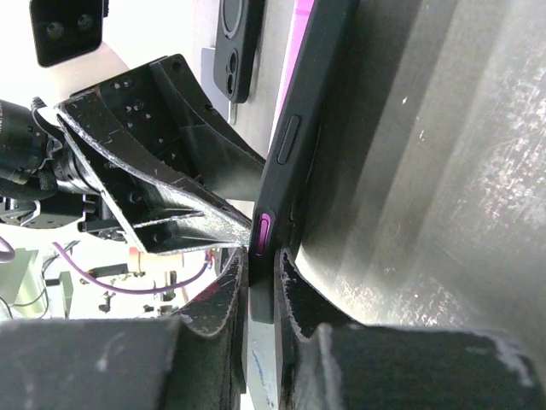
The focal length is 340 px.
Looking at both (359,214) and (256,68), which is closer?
(359,214)

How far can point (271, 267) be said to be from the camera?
0.14 m

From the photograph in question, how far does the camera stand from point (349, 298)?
167mm

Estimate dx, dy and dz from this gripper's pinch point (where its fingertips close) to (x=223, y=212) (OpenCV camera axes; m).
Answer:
(-0.022, -0.018, 0.025)

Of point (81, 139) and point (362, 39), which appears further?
point (81, 139)

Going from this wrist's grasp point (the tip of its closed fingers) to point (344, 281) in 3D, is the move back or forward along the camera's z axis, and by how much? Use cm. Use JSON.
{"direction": "forward", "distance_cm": 2.1}

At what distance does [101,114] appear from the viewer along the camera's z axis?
0.17 m

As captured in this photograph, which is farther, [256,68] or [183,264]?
[183,264]

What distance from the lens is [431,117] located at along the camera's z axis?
0.11 meters

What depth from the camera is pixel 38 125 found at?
22.6cm

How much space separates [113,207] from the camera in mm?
192

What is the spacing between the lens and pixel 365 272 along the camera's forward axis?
15.2cm

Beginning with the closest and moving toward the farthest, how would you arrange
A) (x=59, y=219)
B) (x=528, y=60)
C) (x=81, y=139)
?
(x=528, y=60) → (x=81, y=139) → (x=59, y=219)

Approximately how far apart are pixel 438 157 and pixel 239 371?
3.57 inches

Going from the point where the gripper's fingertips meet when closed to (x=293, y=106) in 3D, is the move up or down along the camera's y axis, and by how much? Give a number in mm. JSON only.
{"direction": "up", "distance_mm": 56}

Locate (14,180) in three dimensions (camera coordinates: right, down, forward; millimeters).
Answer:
(-176, -19, 226)

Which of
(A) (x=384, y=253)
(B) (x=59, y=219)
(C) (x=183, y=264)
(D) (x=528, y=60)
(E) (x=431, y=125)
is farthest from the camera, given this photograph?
(C) (x=183, y=264)

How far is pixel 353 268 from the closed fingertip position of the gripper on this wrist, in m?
0.05

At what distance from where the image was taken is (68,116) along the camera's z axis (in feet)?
0.53

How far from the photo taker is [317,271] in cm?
19.6

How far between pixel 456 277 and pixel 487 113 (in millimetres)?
51

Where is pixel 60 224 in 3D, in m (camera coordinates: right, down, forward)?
(-0.190, 0.015, 0.296)

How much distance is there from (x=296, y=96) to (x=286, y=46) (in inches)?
4.63

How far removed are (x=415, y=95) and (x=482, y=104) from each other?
1.06 inches

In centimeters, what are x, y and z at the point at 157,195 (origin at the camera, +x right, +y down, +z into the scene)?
(-6.6, -0.7, 19.2)

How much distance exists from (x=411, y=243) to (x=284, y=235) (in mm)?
50

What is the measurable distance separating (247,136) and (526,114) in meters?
0.24
